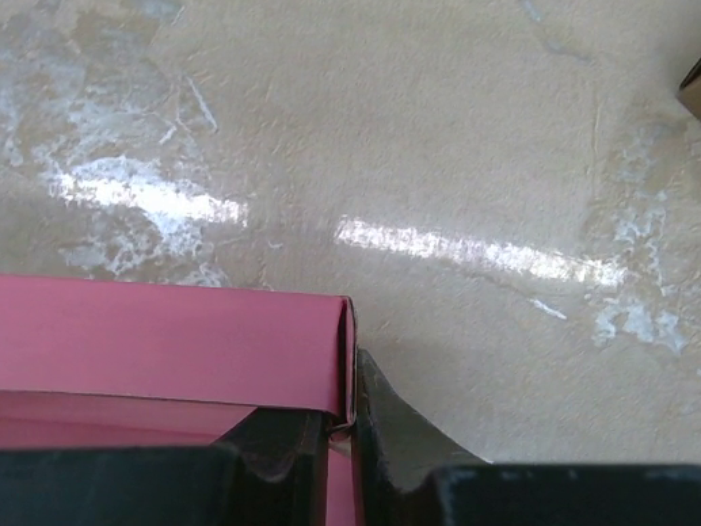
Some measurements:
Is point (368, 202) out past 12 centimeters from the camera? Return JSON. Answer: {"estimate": true}
